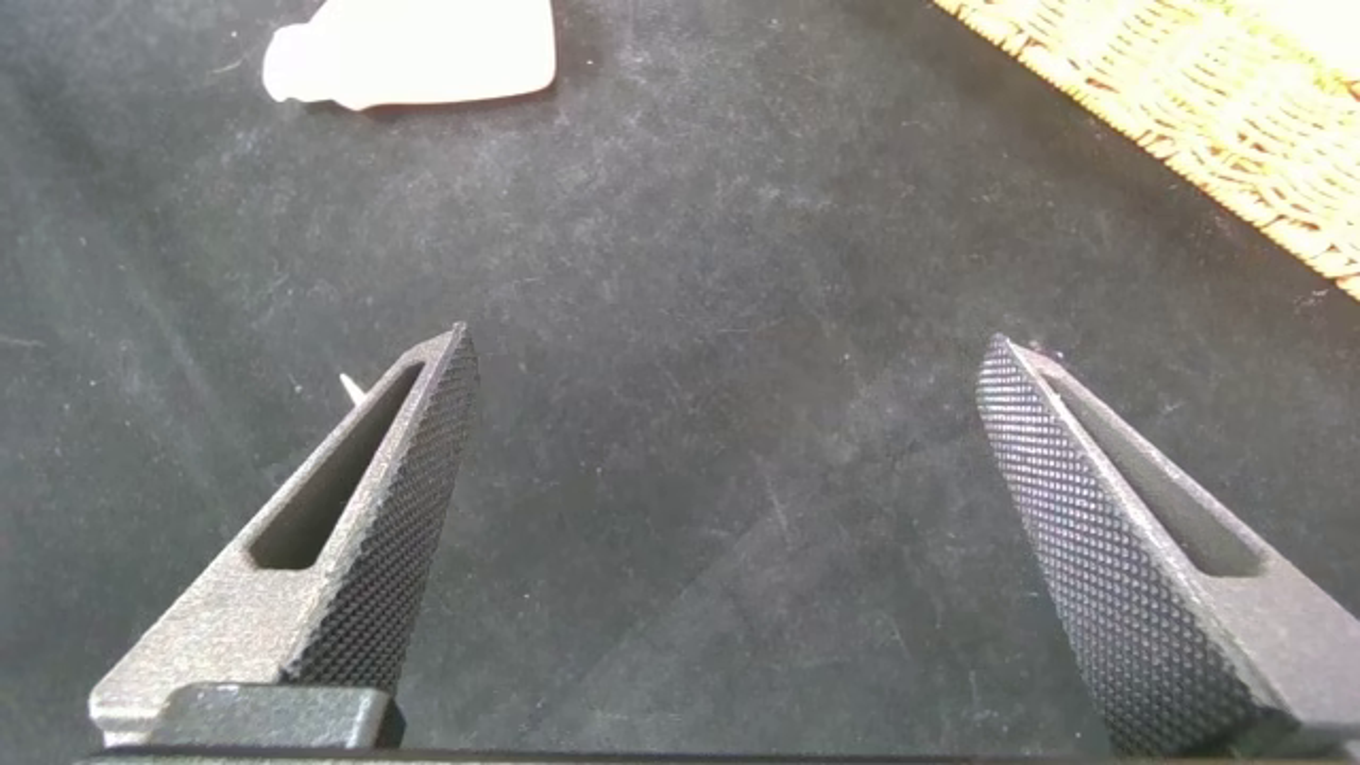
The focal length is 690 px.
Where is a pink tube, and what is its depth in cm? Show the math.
Location: (415, 49)
Endpoints: (264, 55), (555, 55)
Size in the image = 555 − 264 = 291 px
Physical size ≈ 12.1 cm
Depth = focal length × physical size ÷ size in the image = 690 × 12.1 ÷ 291 = 28.7 cm
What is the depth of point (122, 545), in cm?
25.0
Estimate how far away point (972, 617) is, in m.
0.220
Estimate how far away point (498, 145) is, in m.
0.283
